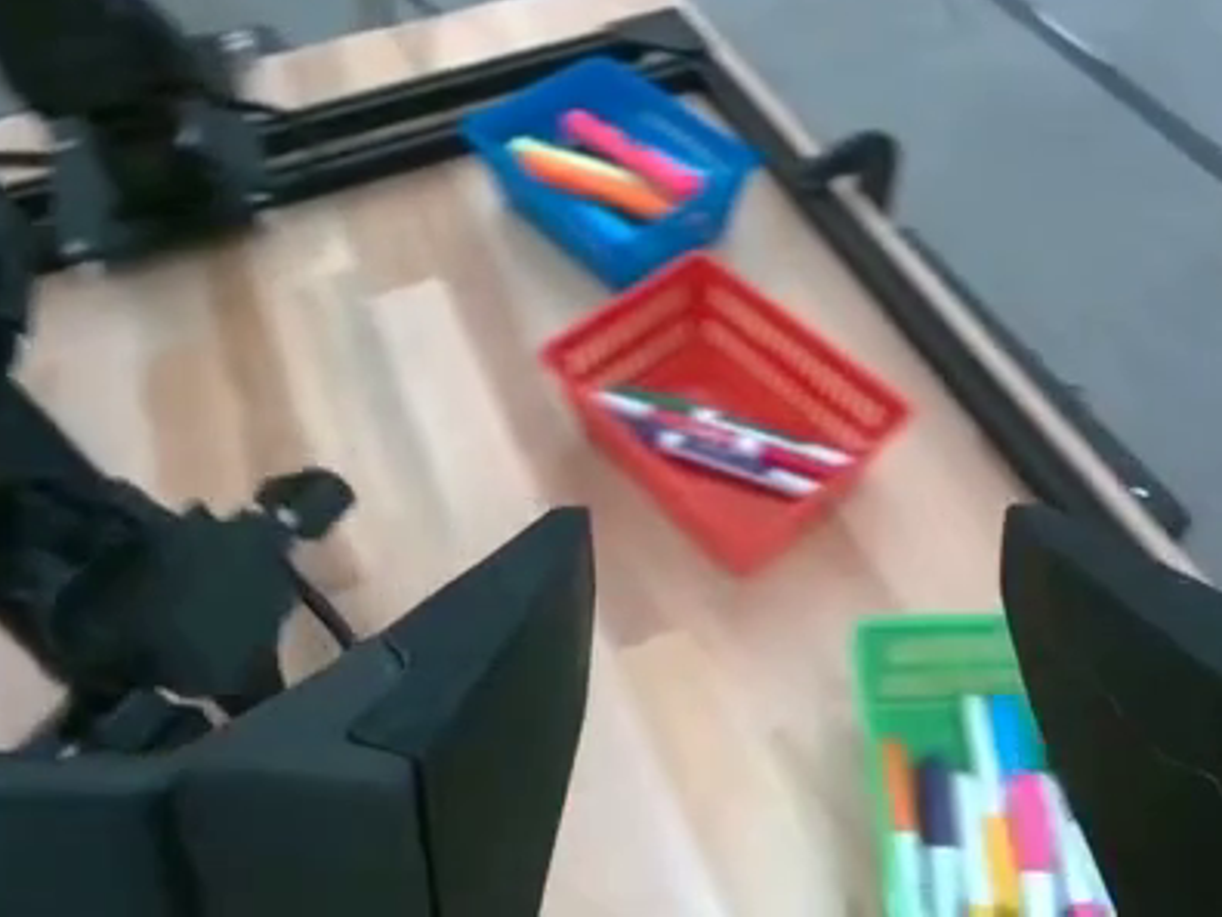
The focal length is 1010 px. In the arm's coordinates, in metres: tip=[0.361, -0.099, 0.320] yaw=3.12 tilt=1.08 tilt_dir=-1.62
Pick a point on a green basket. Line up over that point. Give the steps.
Green basket: pixel (933, 659)
Going straight down, the gripper lands: below the picture
Offset right in the picture ≈ 0.099 m
Offset up in the picture ≈ 0.125 m
Picture right, in the arm's axes = (cos(yaw), sin(yaw)) = (cos(3.12), sin(3.12)) = (-1.000, 0.022)
Picture up, in the arm's axes = (-sin(yaw), cos(yaw)) = (-0.022, -1.000)
Move = offset right · picture right + offset up · picture up = 0.099 · (-1.000, 0.022) + 0.125 · (-0.022, -1.000) = (-0.102, -0.123) m
New position = tip + move = (0.361, -0.099) + (-0.102, -0.123) = (0.259, -0.222) m
Length of the move = √((-0.102)² + (-0.123)²) = 0.160 m
Already lined up (within 0.02 m)? 0.160 ≥ 0.02, so no
